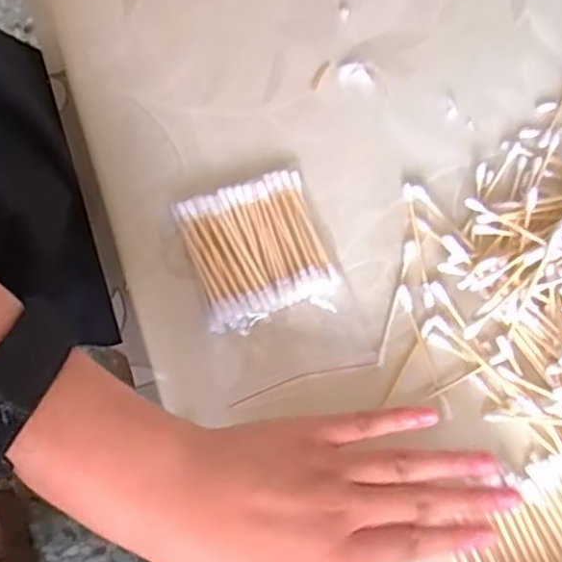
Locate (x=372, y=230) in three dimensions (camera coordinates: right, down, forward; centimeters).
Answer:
(4.9, -2.7, 37.4)

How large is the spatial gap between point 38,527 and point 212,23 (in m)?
0.547

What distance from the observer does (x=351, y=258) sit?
369mm

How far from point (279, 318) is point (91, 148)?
5.58 inches

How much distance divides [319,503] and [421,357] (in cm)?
10.2

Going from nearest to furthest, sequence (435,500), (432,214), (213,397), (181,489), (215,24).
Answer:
1. (181,489)
2. (435,500)
3. (213,397)
4. (432,214)
5. (215,24)

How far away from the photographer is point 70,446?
239 millimetres

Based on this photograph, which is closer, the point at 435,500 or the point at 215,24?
the point at 435,500

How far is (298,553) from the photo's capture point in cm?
27.5

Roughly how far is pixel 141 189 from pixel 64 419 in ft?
0.563

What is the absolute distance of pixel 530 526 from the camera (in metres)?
0.322

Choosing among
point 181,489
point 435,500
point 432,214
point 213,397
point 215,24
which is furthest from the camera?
point 215,24

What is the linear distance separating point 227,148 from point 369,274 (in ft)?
0.354

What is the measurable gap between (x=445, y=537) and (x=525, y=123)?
0.227 m

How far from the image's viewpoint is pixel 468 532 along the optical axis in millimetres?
306

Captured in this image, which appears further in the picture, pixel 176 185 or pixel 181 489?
pixel 176 185

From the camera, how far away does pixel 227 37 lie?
0.411m

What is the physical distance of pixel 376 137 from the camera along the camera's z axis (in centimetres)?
38.9

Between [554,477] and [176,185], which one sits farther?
[176,185]

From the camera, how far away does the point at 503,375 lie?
1.116 feet

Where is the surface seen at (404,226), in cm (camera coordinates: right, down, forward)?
(6.6, -2.9, 37.3)

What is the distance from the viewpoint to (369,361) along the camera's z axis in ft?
1.128

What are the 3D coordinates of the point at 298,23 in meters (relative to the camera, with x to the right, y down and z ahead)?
(0.010, -0.151, 0.411)
